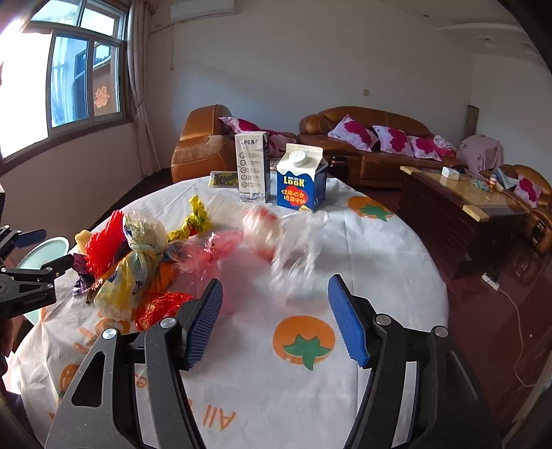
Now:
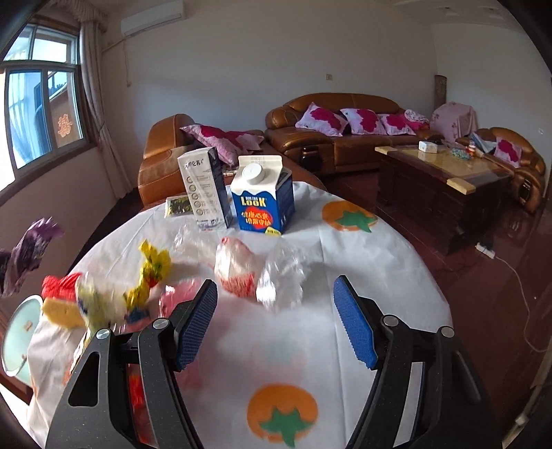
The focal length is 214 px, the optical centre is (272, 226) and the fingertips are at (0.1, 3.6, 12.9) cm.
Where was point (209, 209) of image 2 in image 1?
[253, 183]
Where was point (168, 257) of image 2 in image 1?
[209, 216]
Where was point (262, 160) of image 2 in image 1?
[306, 149]
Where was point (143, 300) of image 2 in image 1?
[182, 241]
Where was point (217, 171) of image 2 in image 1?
[266, 152]
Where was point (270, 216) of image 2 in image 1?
[306, 196]
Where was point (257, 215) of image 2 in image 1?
[295, 193]
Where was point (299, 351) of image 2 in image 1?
[320, 298]
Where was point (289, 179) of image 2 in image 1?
[325, 169]
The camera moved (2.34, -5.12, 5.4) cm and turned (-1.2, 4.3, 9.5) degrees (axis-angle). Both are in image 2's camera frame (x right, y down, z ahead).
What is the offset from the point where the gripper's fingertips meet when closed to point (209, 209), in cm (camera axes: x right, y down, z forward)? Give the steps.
Same point in image 1: (253, 183)
Lens distortion: small
With the camera's turn undone = (253, 183) rotated by (1.2, -4.3, -9.5) degrees = (229, 183)
Shift in y = 183 − 209 = -26 px
Pixels from centre = 183 − 226 = -43 px
Depth = (focal length × move down − pixels from centre × move ahead) / shift = (214 × (-5.12) − (-43) × 5.4) / (-26) = (-1095.68 − (-232.2)) / (-26) = -863.48 / (-26) = 33.2 cm
Right of the camera ≈ -10.1 cm
Down from the camera ≈ -2.7 cm
Offset = (right, down, depth) − fingertips = (-10.1, -2.7, 33.2) − (0.1, 3.6, 12.9) = (-10.2, -6.3, 20.3) cm
Is that point where the fingertips would close? no
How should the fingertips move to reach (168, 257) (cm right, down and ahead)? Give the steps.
Same point in image 1: (209, 216)
Lens distortion: too large to triangulate
Estimated depth ≈ 27.1 cm
Right of the camera ≈ -14.6 cm
Down from the camera ≈ 4.2 cm
Offset = (right, down, depth) − fingertips = (-14.6, 4.2, 27.1) − (0.1, 3.6, 12.9) = (-14.7, 0.6, 14.2) cm
Is that point where the fingertips would close? no
